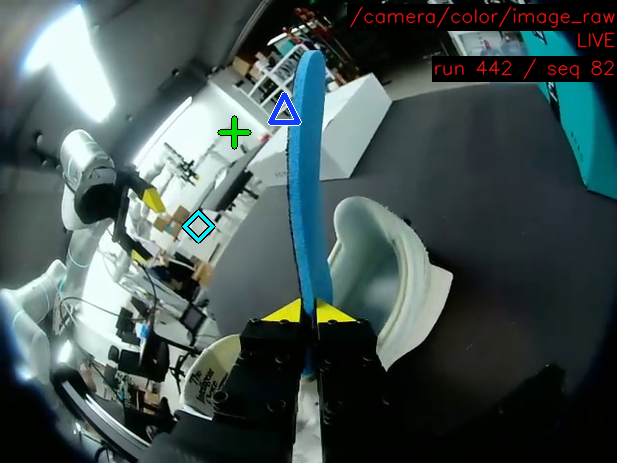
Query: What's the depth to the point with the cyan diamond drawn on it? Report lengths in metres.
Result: 3.22
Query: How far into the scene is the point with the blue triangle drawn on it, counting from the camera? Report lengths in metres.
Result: 3.93
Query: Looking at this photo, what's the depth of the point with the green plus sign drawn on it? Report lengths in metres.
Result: 4.23
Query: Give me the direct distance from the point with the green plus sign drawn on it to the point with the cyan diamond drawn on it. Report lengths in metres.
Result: 2.44
